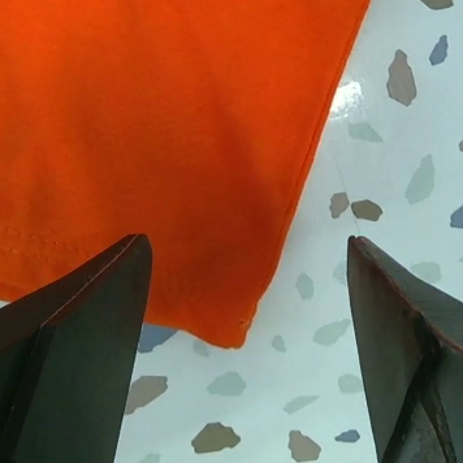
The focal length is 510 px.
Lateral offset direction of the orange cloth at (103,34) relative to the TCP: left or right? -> left
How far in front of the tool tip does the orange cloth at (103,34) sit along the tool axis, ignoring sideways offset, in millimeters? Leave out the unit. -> 54
